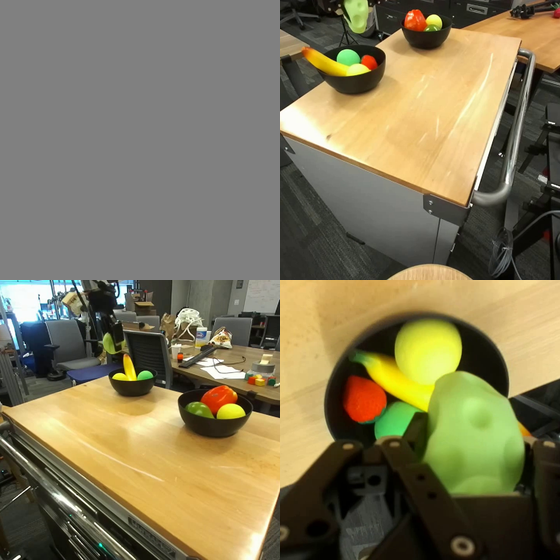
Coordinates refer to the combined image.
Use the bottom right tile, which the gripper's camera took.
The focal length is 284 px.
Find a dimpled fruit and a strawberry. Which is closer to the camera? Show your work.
Dimpled fruit: at (475, 435), depth ~ 13.4 cm
Strawberry: at (364, 398), depth ~ 30.1 cm
Compare the depths: 13.4 < 30.1
Closer to the camera: dimpled fruit
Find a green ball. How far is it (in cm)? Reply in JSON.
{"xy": [397, 420], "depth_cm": 29.7}
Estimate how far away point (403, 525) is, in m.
0.086
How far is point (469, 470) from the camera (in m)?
0.128
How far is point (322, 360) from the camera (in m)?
0.301
